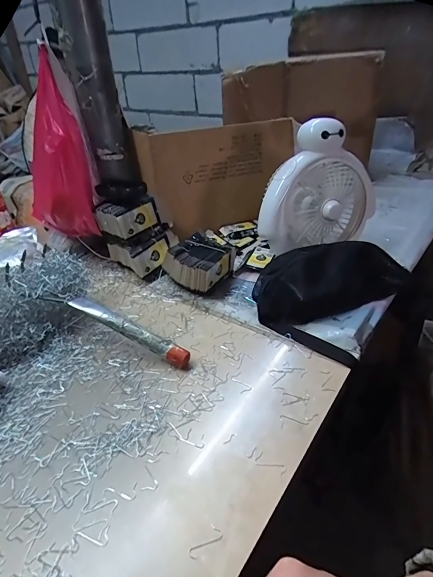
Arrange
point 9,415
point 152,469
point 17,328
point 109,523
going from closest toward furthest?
1. point 109,523
2. point 152,469
3. point 9,415
4. point 17,328

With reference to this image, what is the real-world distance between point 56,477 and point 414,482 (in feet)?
2.88

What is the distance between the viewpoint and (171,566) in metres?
0.32

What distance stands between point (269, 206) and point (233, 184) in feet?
0.74

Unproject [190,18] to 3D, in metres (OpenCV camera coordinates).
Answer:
(-0.139, -1.444, 1.893)

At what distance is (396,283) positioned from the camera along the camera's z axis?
61.2cm

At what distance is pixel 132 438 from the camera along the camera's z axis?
0.43 meters

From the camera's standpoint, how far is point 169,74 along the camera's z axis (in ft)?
6.86

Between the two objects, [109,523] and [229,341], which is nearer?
[109,523]

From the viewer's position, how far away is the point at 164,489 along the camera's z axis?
1.234 feet

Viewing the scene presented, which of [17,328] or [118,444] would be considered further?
[17,328]

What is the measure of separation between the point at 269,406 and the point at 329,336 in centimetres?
16.4

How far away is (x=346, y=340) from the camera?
0.54 meters

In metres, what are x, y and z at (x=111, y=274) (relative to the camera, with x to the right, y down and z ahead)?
(-0.227, -0.029, 0.764)

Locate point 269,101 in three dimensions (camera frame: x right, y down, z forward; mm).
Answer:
(171, -604, 1146)

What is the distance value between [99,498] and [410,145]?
1571mm

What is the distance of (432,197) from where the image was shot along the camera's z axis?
1.06m

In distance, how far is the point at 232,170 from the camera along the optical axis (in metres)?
0.84

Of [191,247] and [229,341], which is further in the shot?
[191,247]

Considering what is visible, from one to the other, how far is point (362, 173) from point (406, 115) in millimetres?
832

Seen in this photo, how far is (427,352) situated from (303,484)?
489mm

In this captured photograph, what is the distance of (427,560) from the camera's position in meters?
0.27

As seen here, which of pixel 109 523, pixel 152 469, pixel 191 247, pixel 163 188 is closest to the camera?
pixel 109 523
